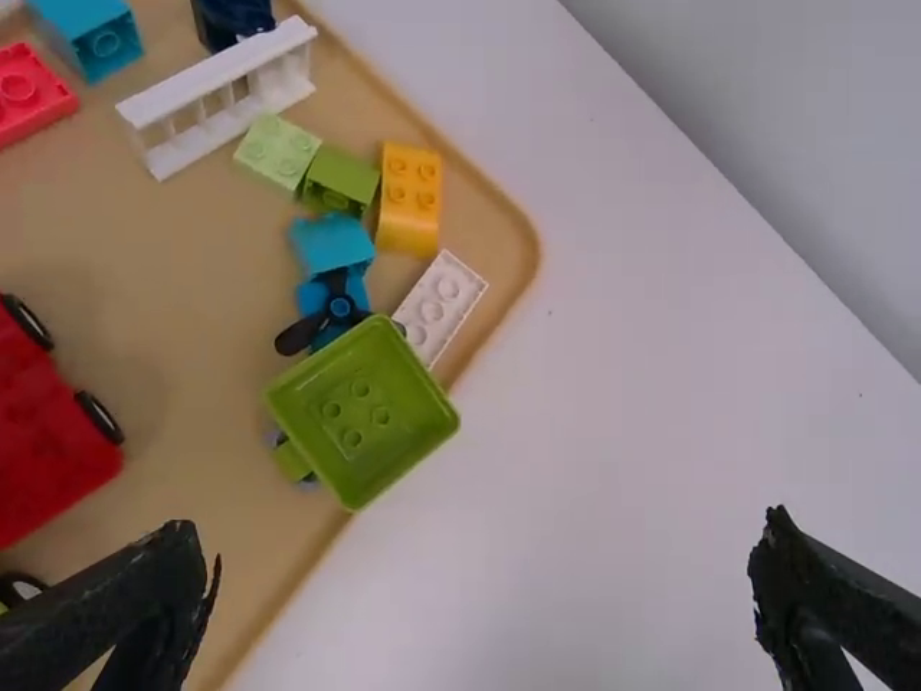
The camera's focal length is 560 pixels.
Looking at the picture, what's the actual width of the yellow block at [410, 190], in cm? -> 3.1 centimetres.
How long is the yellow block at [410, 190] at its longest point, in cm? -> 5.6 centimetres.
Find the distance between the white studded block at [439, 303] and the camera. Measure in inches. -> 11.8 inches.
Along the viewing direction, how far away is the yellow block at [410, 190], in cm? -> 29.7 centimetres.
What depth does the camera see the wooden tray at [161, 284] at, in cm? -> 26.4 centimetres.
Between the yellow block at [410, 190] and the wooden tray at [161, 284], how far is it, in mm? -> 130 millimetres.
